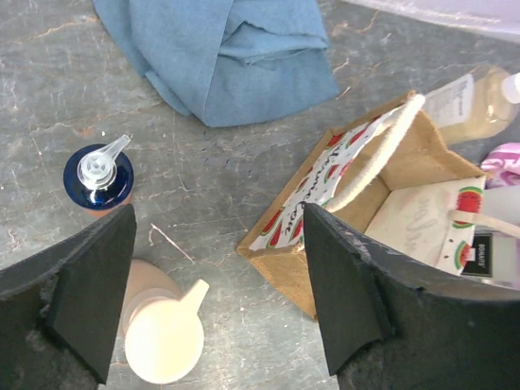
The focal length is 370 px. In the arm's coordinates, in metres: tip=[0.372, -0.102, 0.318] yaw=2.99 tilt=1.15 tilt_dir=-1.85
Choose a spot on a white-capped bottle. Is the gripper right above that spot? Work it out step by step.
White-capped bottle: at (476, 106)
Going straight down, the gripper lands at: (149, 242)
Offset right in the image ≈ 0.356 m
Offset up in the image ≈ 0.149 m
Image right, in the arm's axes = (cos(yaw), sin(yaw)) = (cos(2.99), sin(2.99)) = (-0.989, 0.151)
Image up, in the arm's axes = (-sin(yaw), cos(yaw)) = (-0.151, -0.989)
Move = offset right · image right + offset up · image up = 0.356 · (-0.989, 0.151) + 0.149 · (-0.151, -0.989) = (-0.375, -0.094) m
Target = tip + move = (0.372, -0.102) + (-0.375, -0.094) = (-0.003, -0.196) m
Length of the move = √((-0.375)² + (-0.094)²) = 0.387 m
Lined up (within 0.02 m)? 0.387 ≥ 0.02, so no
